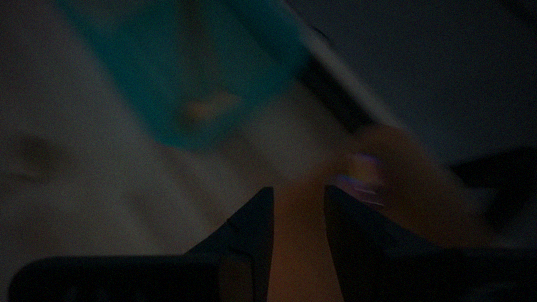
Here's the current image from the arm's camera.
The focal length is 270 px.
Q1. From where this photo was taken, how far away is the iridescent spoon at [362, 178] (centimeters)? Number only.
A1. 18.3

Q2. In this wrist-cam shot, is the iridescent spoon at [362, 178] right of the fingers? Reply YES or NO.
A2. YES

